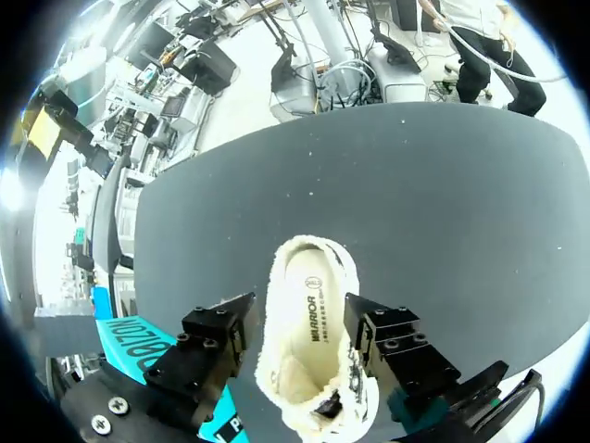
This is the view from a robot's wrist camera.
Measured from the camera, the surface at <302, 357> is 16.8 centimetres away.
The camera is separated from the insole located at <309, 313> by 17.6 centimetres.
Between the surface at <349, 312> and the surface at <287, 225>, the greater distance from the camera belongs to the surface at <287, 225>.
